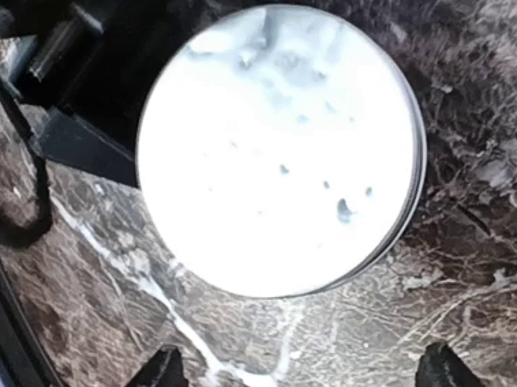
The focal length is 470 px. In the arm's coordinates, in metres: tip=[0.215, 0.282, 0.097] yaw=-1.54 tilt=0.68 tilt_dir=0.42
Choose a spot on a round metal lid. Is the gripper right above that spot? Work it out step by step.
Round metal lid: pixel (281, 138)
Going straight down, the gripper lands at: (368, 299)
Error right in the picture ≈ -0.011 m
Error up in the picture ≈ 0.055 m
Picture right, in the arm's axes = (cos(yaw), sin(yaw)) = (cos(-1.54), sin(-1.54)) = (0.031, -1.000)
Picture up, in the arm's axes = (-sin(yaw), cos(yaw)) = (1.000, 0.031)
Move = error right · picture right + error up · picture up = -0.011 · (0.031, -1.000) + 0.055 · (1.000, 0.031) = (0.055, 0.013) m
New position = tip + move = (0.215, 0.282) + (0.055, 0.013) = (0.270, 0.295) m
Length of the move = √(0.055² + 0.013²) = 0.057 m
Lined up (within 0.02 m)? 0.057 ≥ 0.02, so no
